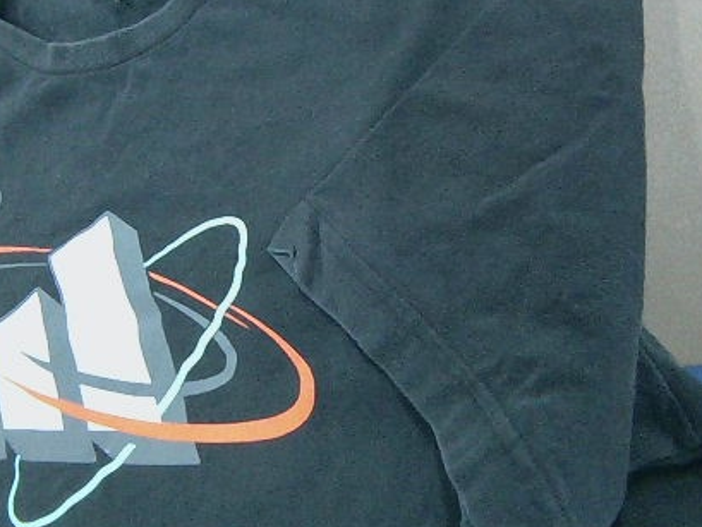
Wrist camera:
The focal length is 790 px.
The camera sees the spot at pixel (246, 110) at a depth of 35.8 cm.
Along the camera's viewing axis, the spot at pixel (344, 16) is 34.7 cm out.
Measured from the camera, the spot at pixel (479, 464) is 23.4 cm away.
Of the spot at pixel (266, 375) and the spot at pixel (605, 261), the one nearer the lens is the spot at pixel (605, 261).
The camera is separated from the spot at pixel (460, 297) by 27.9 cm.
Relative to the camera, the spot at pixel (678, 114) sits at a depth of 27.7 cm.
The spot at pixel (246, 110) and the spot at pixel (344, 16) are 6.0 cm apart.
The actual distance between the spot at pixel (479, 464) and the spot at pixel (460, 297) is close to 6.5 cm.
